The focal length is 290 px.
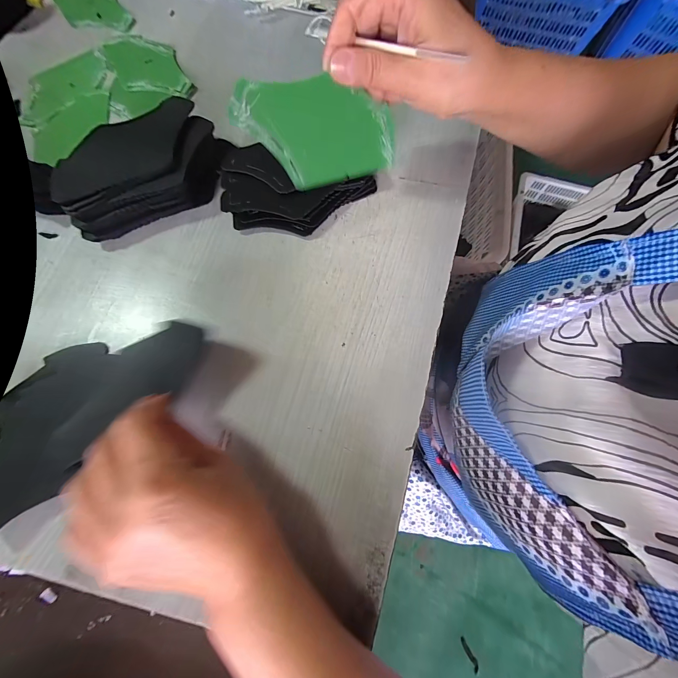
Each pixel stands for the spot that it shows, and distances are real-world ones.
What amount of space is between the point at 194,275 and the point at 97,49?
320 mm

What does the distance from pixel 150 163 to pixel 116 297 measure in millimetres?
124

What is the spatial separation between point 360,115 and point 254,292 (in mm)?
170

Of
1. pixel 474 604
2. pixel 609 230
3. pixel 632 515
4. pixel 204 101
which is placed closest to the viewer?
pixel 632 515

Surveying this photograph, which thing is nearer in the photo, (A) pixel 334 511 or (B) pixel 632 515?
(B) pixel 632 515

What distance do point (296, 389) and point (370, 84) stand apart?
240mm

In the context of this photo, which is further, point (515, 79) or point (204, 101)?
point (204, 101)

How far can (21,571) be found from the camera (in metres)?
0.211

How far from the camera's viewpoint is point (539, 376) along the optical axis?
0.653ft

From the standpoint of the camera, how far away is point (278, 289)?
27.2 cm

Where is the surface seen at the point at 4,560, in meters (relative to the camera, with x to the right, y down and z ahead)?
(-0.243, 0.162, 0.210)

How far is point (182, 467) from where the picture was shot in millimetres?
162

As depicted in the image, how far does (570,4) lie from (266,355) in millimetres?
1893

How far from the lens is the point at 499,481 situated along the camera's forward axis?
0.638 ft

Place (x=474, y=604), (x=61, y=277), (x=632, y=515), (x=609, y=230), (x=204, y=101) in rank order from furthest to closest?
(x=474, y=604) > (x=204, y=101) > (x=61, y=277) > (x=609, y=230) > (x=632, y=515)

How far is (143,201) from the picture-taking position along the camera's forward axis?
262 millimetres

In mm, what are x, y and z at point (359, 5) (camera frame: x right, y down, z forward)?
(13, -215, 186)

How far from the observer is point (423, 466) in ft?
1.231

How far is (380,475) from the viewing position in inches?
9.22

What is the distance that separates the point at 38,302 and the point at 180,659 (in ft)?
1.026

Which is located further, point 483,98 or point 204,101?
point 204,101

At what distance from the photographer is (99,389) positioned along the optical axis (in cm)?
23.9

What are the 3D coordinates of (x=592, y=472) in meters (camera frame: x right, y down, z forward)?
(0.138, 0.072, 0.157)
